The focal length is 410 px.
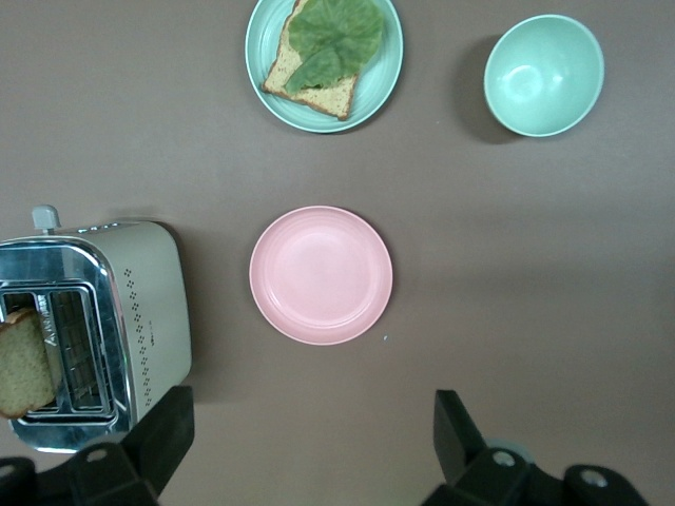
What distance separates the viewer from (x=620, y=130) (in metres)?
0.533

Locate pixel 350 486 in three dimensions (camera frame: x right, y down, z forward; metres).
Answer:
(0.016, 0.366, 0.648)

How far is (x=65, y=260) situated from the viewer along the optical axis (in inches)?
16.40

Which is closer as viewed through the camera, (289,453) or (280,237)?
(280,237)

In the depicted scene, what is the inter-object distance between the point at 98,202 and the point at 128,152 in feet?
0.286

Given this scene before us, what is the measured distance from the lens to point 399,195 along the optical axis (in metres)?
0.563

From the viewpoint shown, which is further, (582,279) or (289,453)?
(289,453)

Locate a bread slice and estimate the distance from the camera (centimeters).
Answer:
[23, 364], 42.9 centimeters

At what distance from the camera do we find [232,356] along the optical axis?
619 millimetres

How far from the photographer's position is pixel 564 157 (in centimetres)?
54.2

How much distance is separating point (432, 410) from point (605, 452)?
27.0 cm

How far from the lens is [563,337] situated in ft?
1.923

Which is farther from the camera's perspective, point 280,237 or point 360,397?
point 360,397

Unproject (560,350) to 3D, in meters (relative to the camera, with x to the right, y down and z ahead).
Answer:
(0.319, 0.135, 0.590)

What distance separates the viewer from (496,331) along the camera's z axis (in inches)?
23.22

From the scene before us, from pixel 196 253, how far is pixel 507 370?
48.7cm

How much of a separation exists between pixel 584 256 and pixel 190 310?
0.571m

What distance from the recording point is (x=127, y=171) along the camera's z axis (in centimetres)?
57.5
